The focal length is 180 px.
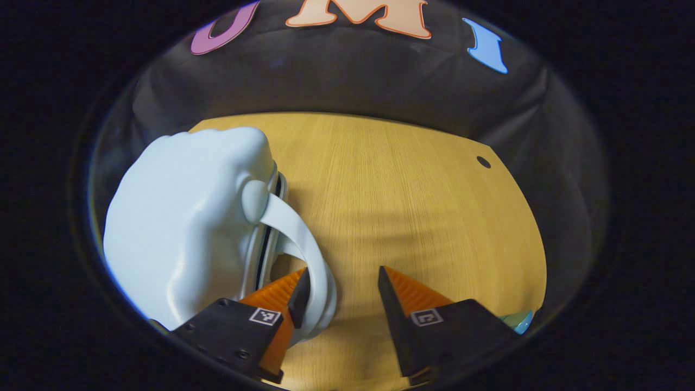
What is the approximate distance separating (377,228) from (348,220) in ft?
0.139

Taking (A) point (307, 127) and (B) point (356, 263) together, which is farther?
(A) point (307, 127)

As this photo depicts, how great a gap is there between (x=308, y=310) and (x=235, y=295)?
6.2cm

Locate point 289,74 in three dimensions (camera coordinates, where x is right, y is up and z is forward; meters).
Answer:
(-0.145, 0.360, 0.316)

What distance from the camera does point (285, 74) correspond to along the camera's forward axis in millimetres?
315

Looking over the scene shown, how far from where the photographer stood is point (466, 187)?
310 mm

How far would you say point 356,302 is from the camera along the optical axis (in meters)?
0.175

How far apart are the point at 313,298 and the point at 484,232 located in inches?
12.35

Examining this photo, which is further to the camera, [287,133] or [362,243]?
[287,133]

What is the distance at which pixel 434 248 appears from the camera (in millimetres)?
225

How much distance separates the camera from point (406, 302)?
8.3 cm

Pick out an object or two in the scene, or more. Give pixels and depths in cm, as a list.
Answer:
- wooden table (412, 190): 29.2 cm

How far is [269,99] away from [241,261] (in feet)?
1.586

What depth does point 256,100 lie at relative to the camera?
38.0cm

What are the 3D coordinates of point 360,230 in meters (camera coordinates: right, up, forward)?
(0.020, -0.051, 0.238)

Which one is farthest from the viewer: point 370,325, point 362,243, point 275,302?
point 362,243

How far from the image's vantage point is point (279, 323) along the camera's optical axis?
58 millimetres

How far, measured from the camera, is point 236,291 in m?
0.100
